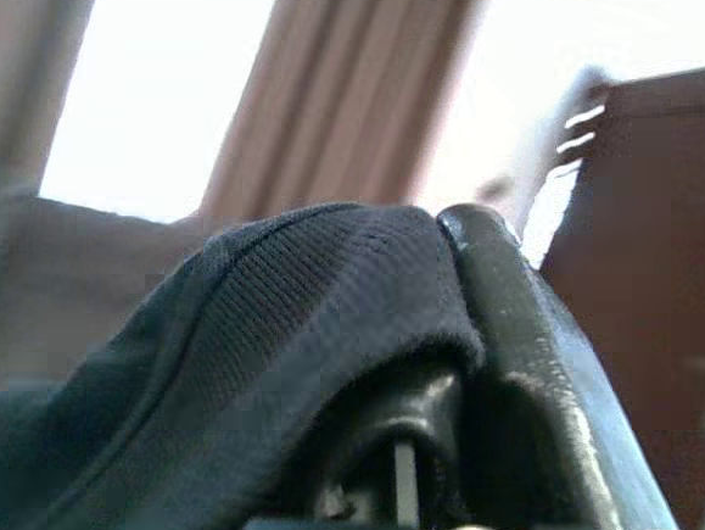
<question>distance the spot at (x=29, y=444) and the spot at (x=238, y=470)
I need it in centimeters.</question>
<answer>Around 4.6 centimeters, point to point.</answer>
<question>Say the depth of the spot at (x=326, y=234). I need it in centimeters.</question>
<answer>7.4 centimeters from the camera.</answer>
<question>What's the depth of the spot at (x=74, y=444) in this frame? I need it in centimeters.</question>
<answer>It's 8.9 centimeters away.</answer>
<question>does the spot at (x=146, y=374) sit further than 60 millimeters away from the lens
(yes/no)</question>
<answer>yes</answer>
